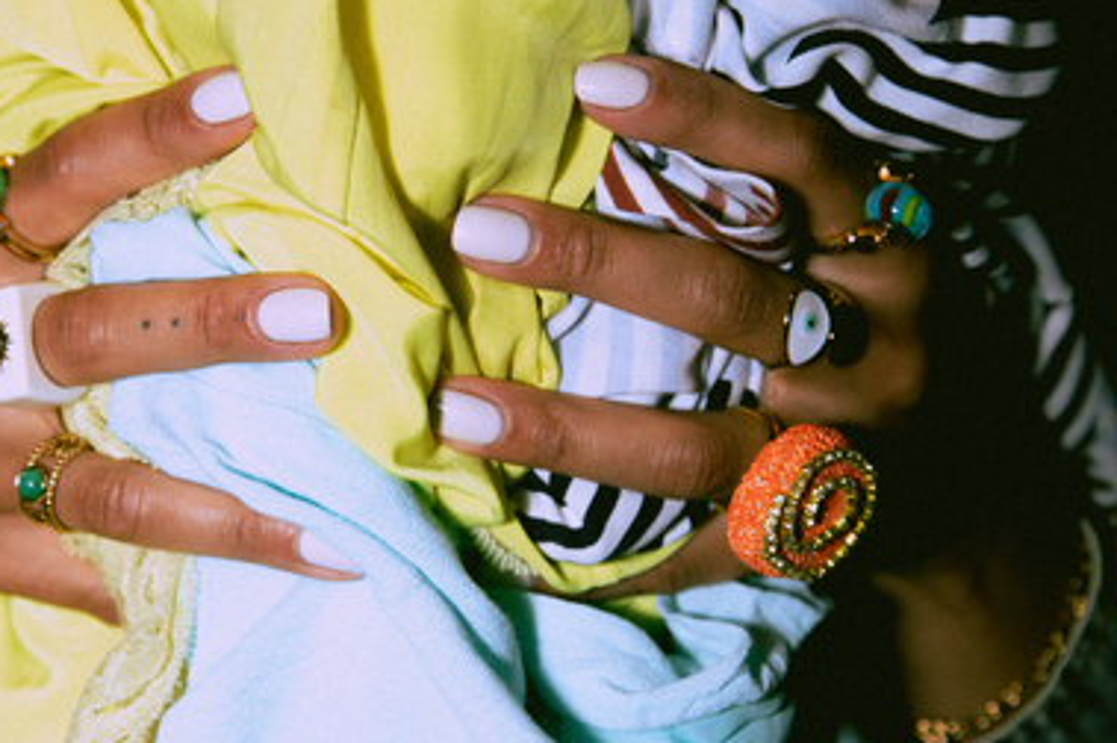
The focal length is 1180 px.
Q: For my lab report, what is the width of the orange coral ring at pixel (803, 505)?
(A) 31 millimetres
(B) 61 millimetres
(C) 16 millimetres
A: (A)
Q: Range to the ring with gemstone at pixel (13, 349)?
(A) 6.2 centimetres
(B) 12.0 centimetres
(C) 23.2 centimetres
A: (C)
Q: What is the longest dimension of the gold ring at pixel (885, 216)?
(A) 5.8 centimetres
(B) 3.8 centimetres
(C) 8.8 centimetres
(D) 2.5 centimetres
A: (D)
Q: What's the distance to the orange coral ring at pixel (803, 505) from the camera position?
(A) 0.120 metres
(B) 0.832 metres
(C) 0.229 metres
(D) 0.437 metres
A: (C)
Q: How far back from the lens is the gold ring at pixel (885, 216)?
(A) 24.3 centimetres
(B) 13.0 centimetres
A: (A)
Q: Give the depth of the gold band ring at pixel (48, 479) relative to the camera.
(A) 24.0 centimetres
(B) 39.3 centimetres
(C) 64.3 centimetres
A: (A)
